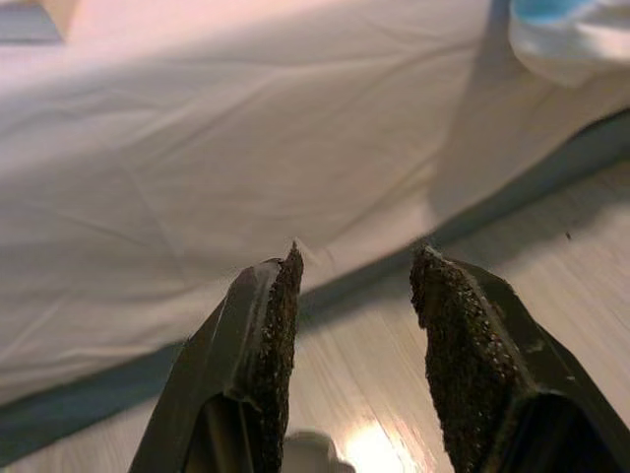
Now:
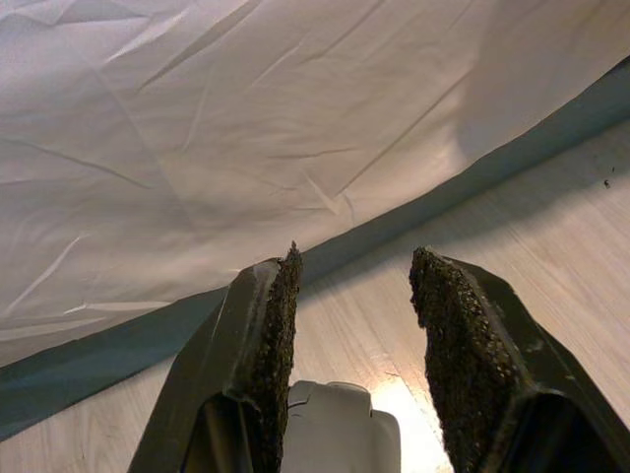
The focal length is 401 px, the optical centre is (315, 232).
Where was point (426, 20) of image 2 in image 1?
[402, 107]
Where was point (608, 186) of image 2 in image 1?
[570, 239]
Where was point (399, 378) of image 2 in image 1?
[375, 421]
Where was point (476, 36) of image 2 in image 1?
[446, 119]
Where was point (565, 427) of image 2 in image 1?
on the gripper
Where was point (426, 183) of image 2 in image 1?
[402, 239]
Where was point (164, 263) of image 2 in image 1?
[156, 312]
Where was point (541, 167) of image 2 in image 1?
[510, 218]
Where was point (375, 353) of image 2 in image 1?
[353, 395]
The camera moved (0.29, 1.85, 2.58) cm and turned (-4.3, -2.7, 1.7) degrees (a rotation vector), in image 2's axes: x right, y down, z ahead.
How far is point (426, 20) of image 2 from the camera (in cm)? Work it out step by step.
In image 1: (402, 107)
Lens distortion: small
Without the rotation = (402, 107) rotated by (4.3, 2.7, -1.7) degrees = (420, 69)
Shift in y = 69 − 20 = 49 px
Pixels from centre = 69 − 232 = -163 px
Depth = (focal length × move down − pixels from centre × move ahead) / shift = (401 × 1.85 − (-163) × 2.58) / 49 = (741.85 − (-420.54)) / 49 = 1162.39 / 49 = 23.7 cm
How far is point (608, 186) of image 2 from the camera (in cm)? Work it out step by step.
In image 1: (570, 239)
Lens distortion: small
Without the rotation = (570, 239) rotated by (4.3, 2.7, -1.7) degrees = (598, 200)
Shift in y = 200 − 186 = 14 px
Pixels from centre = 200 − 232 = -32 px
Depth = (focal length × move down − pixels from centre × move ahead) / shift = (401 × 1.85 − (-32) × 2.58) / 14 = (741.85 − (-82.56)) / 14 = 824.41 / 14 = 58.9 cm
